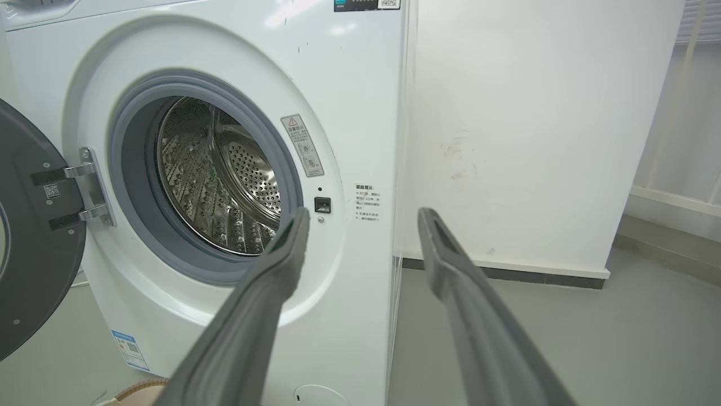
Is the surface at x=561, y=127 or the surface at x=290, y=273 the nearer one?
the surface at x=290, y=273

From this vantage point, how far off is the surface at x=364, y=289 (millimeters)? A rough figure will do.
391mm

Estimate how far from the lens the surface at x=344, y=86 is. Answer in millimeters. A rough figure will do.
301mm

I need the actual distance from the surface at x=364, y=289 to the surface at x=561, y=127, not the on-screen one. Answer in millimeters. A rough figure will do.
787mm

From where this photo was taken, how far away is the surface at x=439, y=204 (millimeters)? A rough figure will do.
947mm

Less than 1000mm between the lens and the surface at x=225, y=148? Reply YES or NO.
YES

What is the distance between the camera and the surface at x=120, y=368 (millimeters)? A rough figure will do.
651mm

